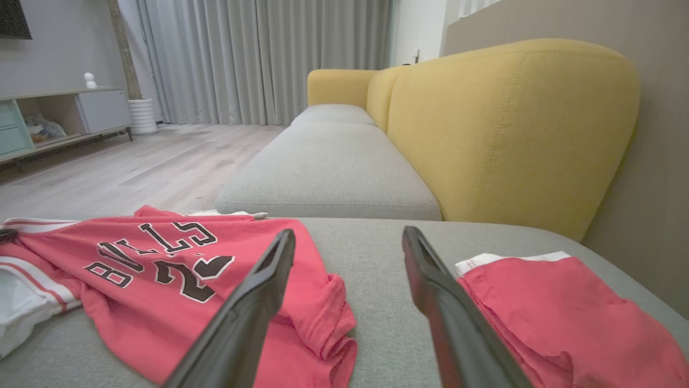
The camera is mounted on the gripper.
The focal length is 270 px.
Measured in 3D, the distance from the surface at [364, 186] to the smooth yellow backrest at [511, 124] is 13 inches.
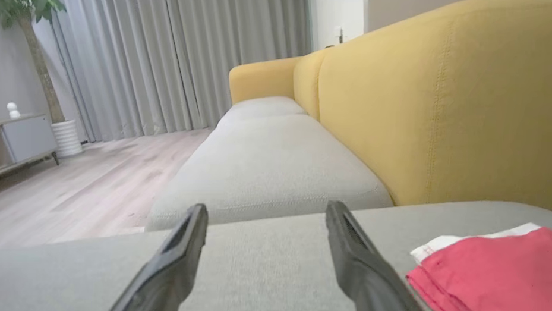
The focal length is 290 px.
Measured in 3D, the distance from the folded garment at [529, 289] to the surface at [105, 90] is 162 inches.
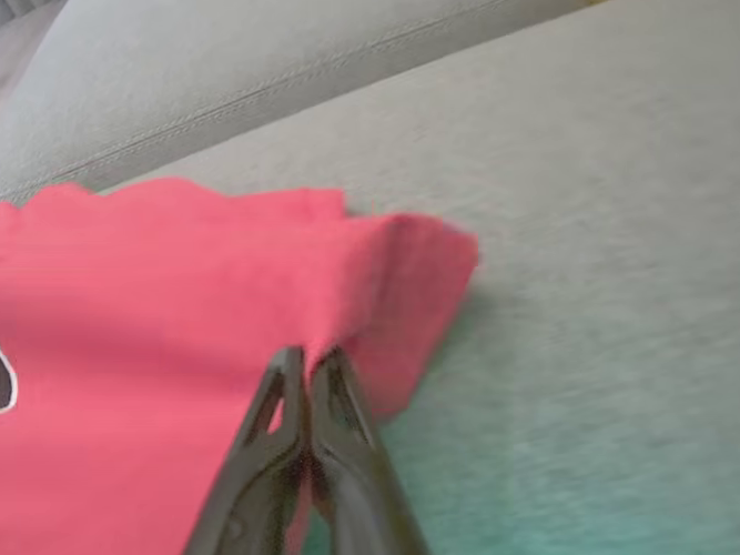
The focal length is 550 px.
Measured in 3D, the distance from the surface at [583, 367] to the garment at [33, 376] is 6 inches.
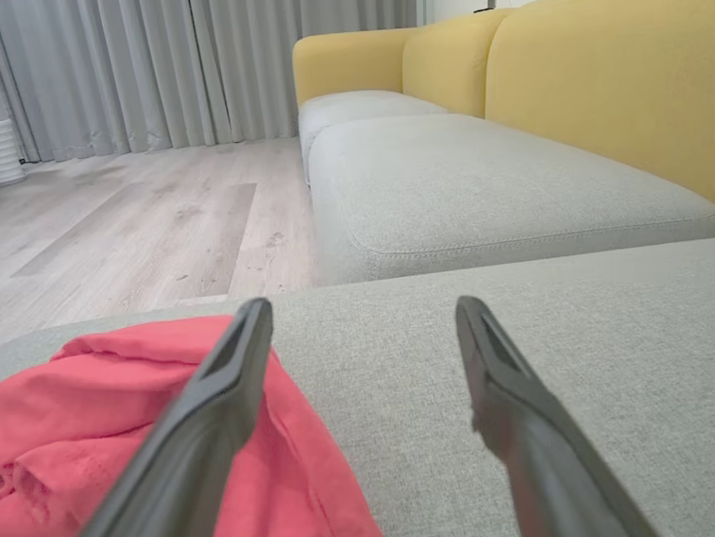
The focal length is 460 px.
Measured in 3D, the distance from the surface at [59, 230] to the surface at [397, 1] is 107 inches.
